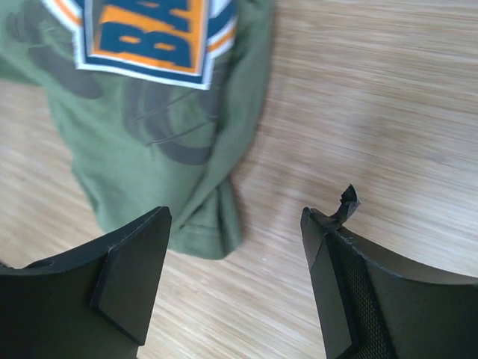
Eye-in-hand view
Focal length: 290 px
Looking down the gripper's axis, the fingertips are behind the green cloth at pixel (x=151, y=145) by 3.8 centimetres.
Lining my fingers up with the green cloth at pixel (x=151, y=145) takes a sideways move of 4.7 centimetres left.
